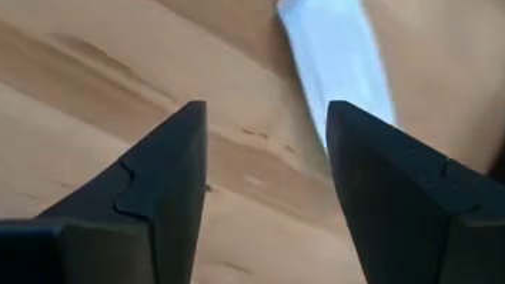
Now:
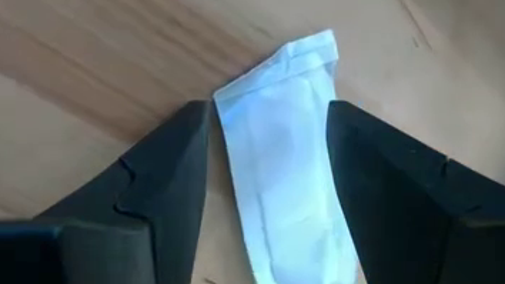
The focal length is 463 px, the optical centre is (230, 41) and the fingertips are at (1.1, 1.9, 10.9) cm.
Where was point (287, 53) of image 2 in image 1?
out of view
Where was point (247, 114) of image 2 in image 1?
[301, 18]
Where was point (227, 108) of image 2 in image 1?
[287, 13]
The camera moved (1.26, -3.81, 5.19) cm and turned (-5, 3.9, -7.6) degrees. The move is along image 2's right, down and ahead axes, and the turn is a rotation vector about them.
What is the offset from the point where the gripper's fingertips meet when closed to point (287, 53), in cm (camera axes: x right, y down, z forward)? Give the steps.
Match in image 1: out of view, so can't triangulate
Depth ≈ 11.7 cm
Right of the camera = (x - centre x) × depth / focal length = (287 - 230) × 11.7 / 463 = 1.4 cm
Down from the camera = (y - centre y) × depth / focal length = (53 - 41) × 11.7 / 463 = 0.3 cm
From the fingertips = (right, down, depth) - fingertips = (1.4, 0.3, 11.7) - (1.1, 1.9, 10.9) = (0.3, -1.6, 0.8) cm
Between the fingers? maybe
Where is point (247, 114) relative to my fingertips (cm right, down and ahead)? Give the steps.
Match in image 1: (301, 18)
Lens distortion: small
Corrected for the turn = (301, 18) rotated by (5, -3.9, 7.6) degrees = (275, -15)
Shift in y = -15 - 114 = -129 px
Pixels from centre = -15 - 41 = -56 px
Depth = (focal length × move down - pixels from centre × move ahead) / shift = (463 × (-3.81) - (-56) × 5.19) / (-129) = (-1764.03 - (-290.64)) / (-129) = -1473.39 / (-129) = 11.4 cm
Right of the camera = (x - centre x) × depth / focal length = (247 - 230) × 11.4 / 463 = 0.4 cm
Down from the camera = (y - centre y) × depth / focal length = (114 - 41) × 11.4 / 463 = 1.8 cm
From the fingertips = (right, down, depth) - fingertips = (0.4, 1.8, 11.4) - (1.1, 1.9, 10.9) = (-0.7, -0.1, 0.5) cm
Between the fingers? yes
